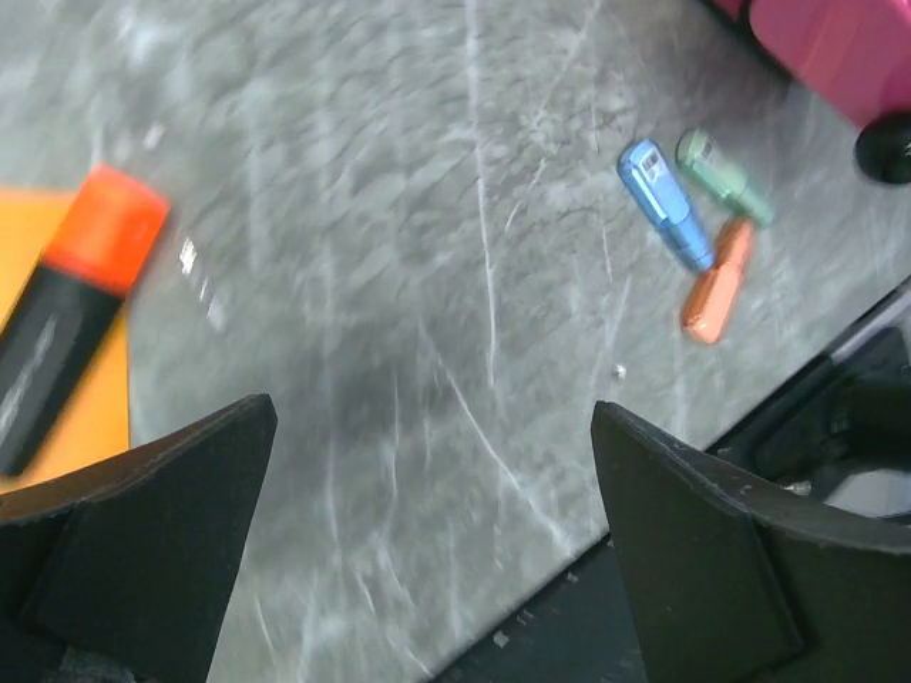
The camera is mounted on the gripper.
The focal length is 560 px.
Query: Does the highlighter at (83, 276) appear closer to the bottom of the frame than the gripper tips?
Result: No.
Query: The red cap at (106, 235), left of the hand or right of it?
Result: Left.
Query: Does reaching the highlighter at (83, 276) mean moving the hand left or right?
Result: Left.
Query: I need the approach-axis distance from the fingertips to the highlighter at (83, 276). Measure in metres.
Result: About 0.049 metres.
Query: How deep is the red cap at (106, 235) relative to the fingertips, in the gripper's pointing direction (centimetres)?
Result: About 6.2 centimetres.
